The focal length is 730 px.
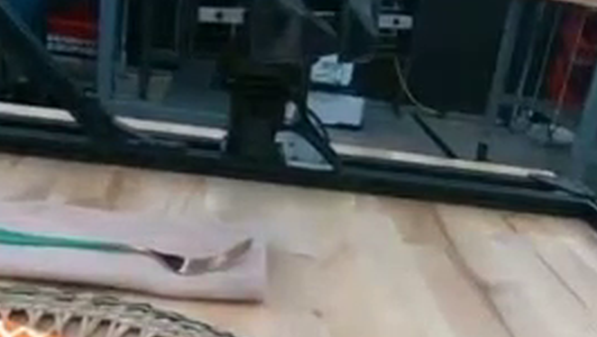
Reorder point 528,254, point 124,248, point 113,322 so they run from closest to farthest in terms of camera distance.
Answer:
point 113,322 < point 124,248 < point 528,254

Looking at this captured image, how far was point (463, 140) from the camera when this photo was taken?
168.65 inches

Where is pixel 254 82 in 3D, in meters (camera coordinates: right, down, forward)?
(-0.042, -0.081, 0.721)

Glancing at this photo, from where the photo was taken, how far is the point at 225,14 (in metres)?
0.539

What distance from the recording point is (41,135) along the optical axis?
2.383ft

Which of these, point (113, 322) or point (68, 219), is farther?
point (68, 219)

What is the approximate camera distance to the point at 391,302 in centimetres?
52.5

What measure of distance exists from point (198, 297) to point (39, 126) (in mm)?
363

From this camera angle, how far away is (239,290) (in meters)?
0.497

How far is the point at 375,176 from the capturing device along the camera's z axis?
768 millimetres

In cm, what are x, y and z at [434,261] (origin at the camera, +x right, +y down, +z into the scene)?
(11.5, 8.0, 61.1)

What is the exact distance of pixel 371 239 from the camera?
63.5 cm

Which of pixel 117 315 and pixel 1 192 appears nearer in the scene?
pixel 117 315

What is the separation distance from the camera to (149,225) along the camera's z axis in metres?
0.576

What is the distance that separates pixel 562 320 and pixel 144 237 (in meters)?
0.323

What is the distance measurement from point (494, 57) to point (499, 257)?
13.081 ft

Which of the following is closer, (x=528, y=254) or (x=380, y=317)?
(x=380, y=317)

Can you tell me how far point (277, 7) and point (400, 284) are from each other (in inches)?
8.77

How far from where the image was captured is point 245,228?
1.990 feet

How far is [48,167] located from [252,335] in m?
0.336

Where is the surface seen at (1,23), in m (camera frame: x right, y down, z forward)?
(-0.271, -0.129, 0.692)

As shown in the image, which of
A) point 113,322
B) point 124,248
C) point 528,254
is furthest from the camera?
point 528,254

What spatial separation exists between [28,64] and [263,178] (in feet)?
0.806
